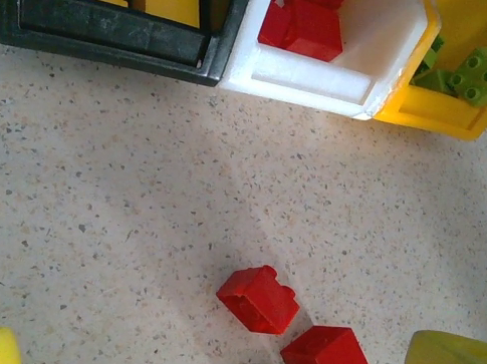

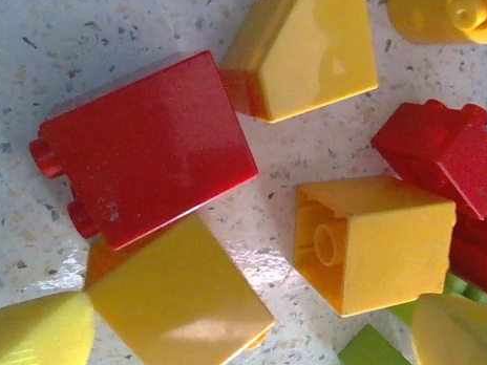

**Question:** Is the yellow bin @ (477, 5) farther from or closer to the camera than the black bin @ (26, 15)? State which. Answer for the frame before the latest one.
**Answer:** Farther

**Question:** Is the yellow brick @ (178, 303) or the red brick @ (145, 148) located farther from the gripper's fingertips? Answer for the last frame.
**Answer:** The red brick

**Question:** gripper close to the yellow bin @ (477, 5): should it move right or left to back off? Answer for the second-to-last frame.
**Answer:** Left

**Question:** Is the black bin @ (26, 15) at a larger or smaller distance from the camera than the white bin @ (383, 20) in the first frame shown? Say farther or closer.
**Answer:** Closer

